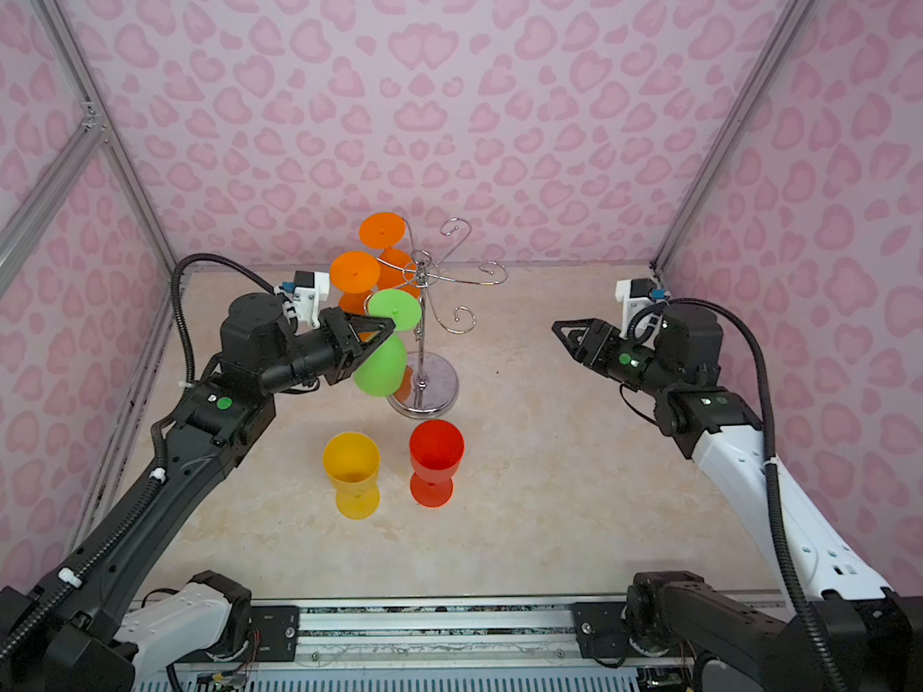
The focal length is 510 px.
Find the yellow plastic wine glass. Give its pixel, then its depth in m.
(350, 458), 0.804 m
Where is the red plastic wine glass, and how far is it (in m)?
(436, 448), 0.764 m
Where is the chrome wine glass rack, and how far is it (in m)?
(429, 387), 1.042 m
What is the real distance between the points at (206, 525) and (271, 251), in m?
0.625
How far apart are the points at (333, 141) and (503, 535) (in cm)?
78.9
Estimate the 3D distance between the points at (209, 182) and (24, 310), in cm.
43.9
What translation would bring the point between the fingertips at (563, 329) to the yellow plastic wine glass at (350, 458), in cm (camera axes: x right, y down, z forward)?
-33.2, 20.5, 1.1
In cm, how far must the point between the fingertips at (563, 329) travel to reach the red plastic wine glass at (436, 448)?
26.9
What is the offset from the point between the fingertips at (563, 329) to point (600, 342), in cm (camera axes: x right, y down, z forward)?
1.5, 1.4, -10.5
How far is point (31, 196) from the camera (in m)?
0.785
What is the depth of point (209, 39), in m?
0.868
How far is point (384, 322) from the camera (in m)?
0.675
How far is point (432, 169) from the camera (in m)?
1.066
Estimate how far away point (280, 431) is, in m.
0.962
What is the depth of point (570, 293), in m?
1.195
